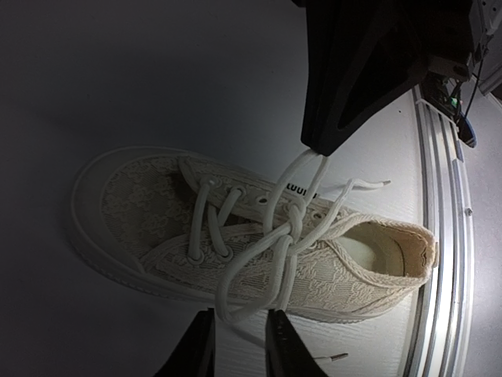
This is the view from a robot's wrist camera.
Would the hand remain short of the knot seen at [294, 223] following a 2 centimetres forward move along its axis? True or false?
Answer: true
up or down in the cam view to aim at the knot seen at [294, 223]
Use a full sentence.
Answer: Per the wrist feed, pointing the jaws at the knot seen at [294, 223] needs a move up.
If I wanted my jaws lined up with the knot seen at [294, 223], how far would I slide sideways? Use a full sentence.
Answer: The TCP must translate sideways to align with the knot seen at [294, 223], by 2.5 centimetres right.
